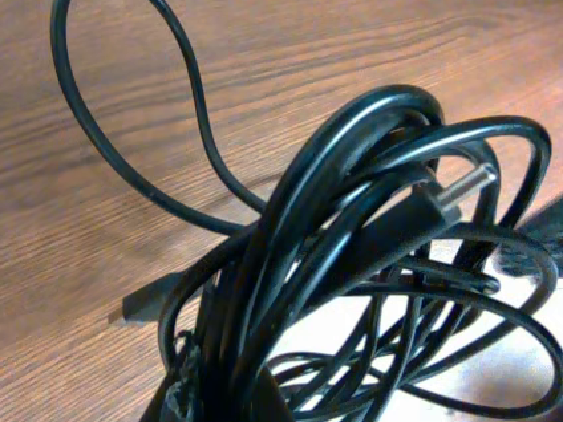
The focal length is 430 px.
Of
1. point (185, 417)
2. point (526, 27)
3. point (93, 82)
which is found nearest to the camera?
point (185, 417)

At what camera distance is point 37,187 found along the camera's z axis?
0.586ft

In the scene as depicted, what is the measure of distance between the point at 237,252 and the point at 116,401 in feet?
0.445

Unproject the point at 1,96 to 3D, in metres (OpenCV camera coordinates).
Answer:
(-0.124, -0.051, 0.177)

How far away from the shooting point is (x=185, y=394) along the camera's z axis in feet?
0.225

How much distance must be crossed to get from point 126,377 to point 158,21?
18.5 centimetres

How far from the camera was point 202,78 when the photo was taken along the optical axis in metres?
0.239

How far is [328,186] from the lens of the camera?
0.260 ft

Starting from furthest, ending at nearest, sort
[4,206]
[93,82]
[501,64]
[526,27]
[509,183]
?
[526,27] > [501,64] > [509,183] > [93,82] > [4,206]

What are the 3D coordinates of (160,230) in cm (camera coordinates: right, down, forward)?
(-6.0, 0.9, 20.7)

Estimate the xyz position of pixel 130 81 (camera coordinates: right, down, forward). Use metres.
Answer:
(-0.078, -0.067, 0.214)

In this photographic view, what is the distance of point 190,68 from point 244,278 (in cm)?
18.7

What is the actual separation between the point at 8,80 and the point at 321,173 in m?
0.173

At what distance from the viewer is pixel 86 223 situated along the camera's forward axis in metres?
0.188

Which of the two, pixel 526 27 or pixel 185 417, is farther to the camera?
pixel 526 27

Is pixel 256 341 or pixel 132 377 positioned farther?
pixel 132 377

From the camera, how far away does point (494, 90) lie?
0.417 meters

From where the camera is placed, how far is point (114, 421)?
0.178 m

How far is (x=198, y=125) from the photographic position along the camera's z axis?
23.2 cm

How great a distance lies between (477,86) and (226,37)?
250 millimetres

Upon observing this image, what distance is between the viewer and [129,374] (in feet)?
0.609

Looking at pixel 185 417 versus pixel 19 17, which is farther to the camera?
pixel 19 17

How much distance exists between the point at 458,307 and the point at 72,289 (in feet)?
0.492
